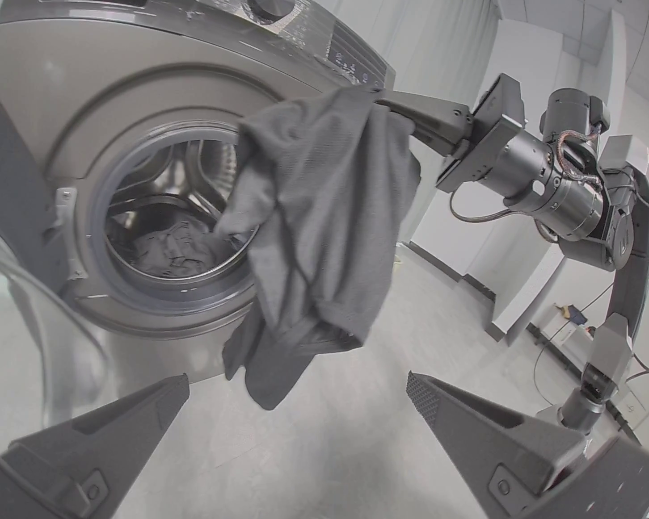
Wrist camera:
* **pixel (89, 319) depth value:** 24.2 cm
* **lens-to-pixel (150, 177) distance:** 43.9 cm
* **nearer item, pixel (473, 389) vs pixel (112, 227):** pixel (112, 227)
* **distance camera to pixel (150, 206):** 47.8 cm
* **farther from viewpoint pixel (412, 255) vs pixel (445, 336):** pixel (412, 255)
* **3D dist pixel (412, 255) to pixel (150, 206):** 243.4 cm
